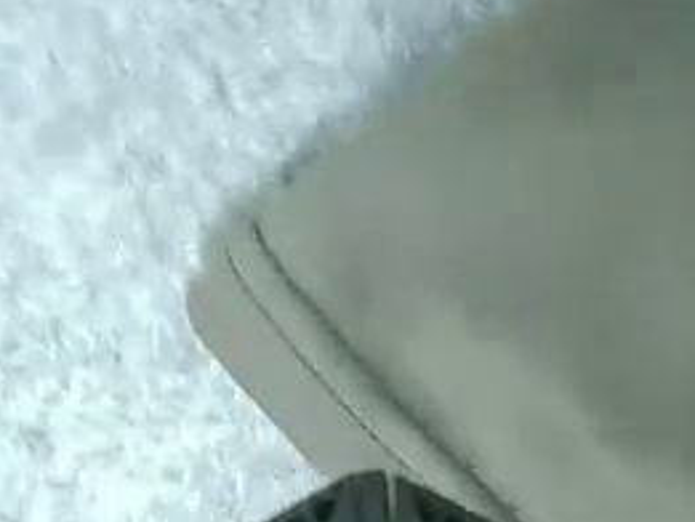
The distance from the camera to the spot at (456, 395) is 8.4 in.
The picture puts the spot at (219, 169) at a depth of 8.5 in.
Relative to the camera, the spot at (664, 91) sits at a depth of 7.7 in.
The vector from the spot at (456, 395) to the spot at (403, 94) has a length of 2.1 in.
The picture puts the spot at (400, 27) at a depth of 8.1 in.
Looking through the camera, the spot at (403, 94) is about 8.2 in away.
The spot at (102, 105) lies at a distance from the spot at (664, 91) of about 3.9 in.
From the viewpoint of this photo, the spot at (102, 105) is 8.6 in away.
